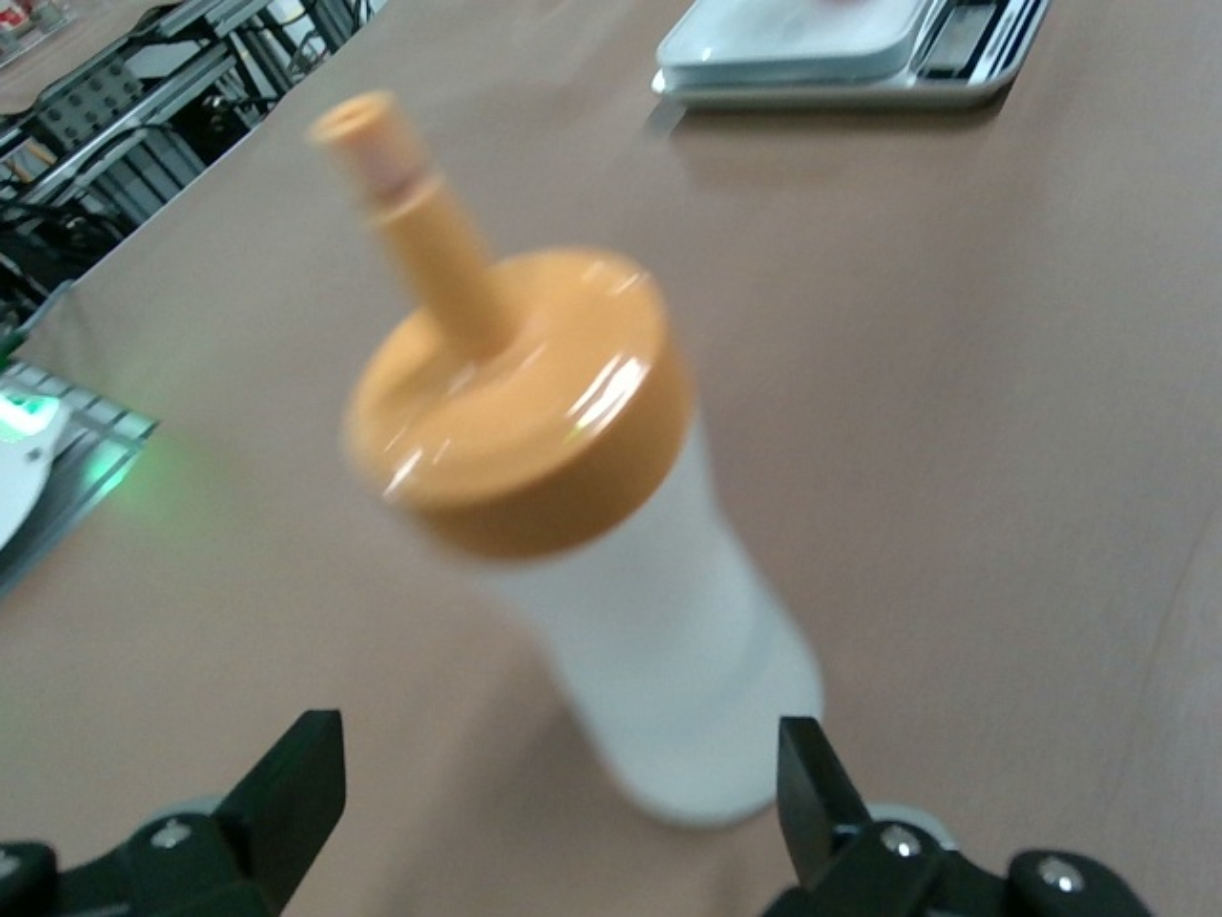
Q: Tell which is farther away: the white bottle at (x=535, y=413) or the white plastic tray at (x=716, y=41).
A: The white plastic tray.
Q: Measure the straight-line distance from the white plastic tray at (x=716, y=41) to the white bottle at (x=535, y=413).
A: 40.4 cm.
